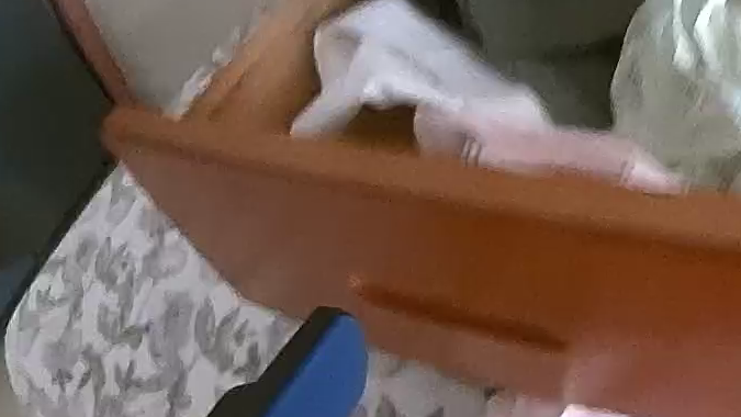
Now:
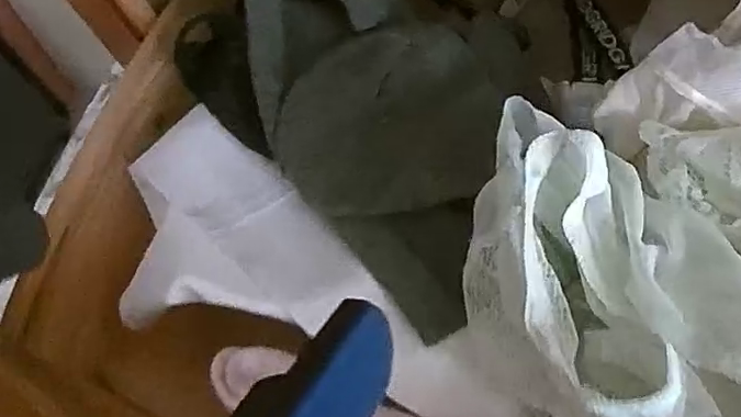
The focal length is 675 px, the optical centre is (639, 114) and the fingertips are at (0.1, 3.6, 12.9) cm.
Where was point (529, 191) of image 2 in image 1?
out of view
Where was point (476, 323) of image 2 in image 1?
[621, 118]
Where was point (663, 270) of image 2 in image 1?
out of view
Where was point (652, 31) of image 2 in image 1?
out of view
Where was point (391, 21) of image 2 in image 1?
out of view
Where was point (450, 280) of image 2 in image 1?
[596, 96]
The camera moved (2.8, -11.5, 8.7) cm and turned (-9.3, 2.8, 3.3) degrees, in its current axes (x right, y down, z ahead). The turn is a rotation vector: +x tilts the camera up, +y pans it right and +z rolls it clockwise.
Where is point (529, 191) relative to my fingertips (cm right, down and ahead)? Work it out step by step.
In image 1: out of view, so can't triangulate
Estimated depth ~ 18.1 cm
Right of the camera = (x - centre x) * depth / focal length = (529 - 639) * 18.1 / 675 = -2.9 cm
Down from the camera = (y - centre y) * depth / focal length = (191 - 114) * 18.1 / 675 = 2.1 cm
From the fingertips = (right, down, depth) - fingertips = (-2.9, 2.1, 18.1) - (0.1, 3.6, 12.9) = (-3.0, -1.5, 5.2) cm
Between the fingers? no
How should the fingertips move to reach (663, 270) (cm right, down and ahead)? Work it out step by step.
In image 1: out of view, so can't triangulate
Estimated depth ~ 18.5 cm
Right of the camera = (x - centre x) * depth / focal length = (663 - 639) * 18.5 / 675 = 0.7 cm
Down from the camera = (y - centre y) * depth / focal length = (270 - 114) * 18.5 / 675 = 4.3 cm
From the fingertips = (right, down, depth) - fingertips = (0.7, 4.3, 18.5) - (0.1, 3.6, 12.9) = (0.6, 0.7, 5.6) cm
Between the fingers? no
